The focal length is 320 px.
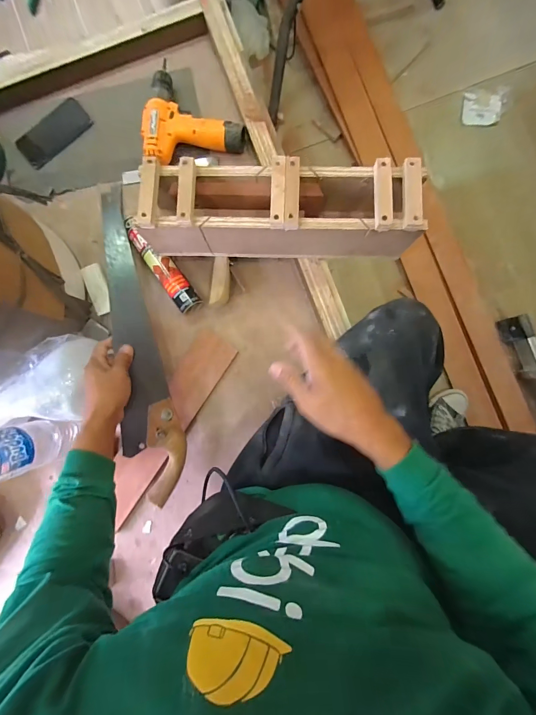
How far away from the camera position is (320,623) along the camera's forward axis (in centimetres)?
22.8

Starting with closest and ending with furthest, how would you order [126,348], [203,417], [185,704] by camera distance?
[185,704]
[126,348]
[203,417]

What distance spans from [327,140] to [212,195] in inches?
27.69

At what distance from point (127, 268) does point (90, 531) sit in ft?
1.410

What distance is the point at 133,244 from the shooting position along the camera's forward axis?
1.971 ft

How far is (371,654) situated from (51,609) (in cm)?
27.3

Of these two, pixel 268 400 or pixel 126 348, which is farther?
pixel 268 400

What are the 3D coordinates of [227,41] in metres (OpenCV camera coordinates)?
(-0.078, -0.604, 0.608)

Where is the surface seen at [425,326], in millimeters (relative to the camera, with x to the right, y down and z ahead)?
(236, -47, 475)

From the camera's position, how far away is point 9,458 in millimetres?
440

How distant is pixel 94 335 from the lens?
636mm

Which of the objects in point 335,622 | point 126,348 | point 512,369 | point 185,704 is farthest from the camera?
point 512,369

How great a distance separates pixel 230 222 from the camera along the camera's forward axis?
1.582 feet

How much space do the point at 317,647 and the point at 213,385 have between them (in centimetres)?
45.6

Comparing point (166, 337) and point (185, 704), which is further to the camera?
point (166, 337)

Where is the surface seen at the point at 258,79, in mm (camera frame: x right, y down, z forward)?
(-31, -901, 1032)

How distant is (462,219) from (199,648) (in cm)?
115.5

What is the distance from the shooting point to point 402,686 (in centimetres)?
19.6

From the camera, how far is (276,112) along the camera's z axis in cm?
95.6

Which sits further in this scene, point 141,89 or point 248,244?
point 141,89

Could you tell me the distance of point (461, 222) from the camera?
3.136 feet

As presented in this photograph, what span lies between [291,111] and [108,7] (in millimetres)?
645

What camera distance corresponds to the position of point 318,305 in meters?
0.592
